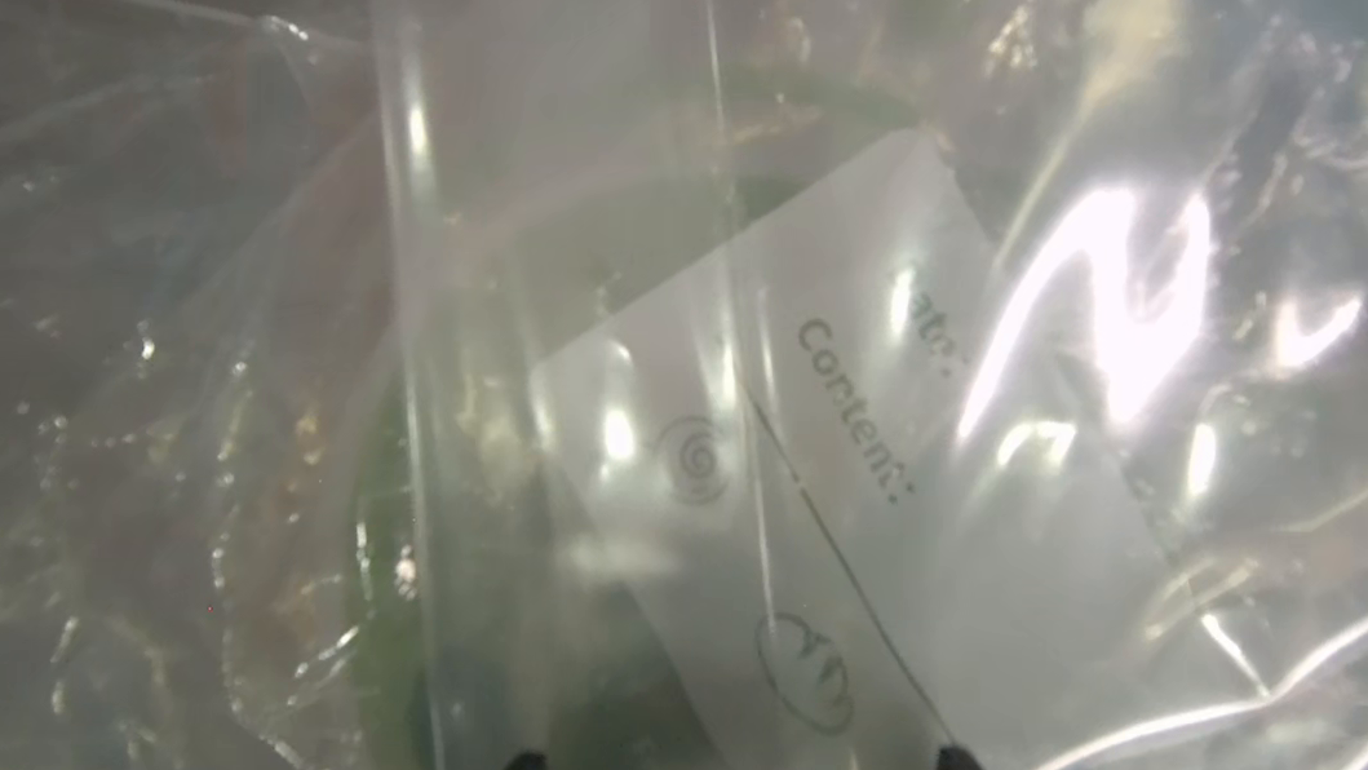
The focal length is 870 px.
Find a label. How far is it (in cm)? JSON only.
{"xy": [846, 485], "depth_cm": 10.2}
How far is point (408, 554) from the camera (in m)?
0.107
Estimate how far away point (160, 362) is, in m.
0.110
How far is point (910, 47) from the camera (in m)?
0.109
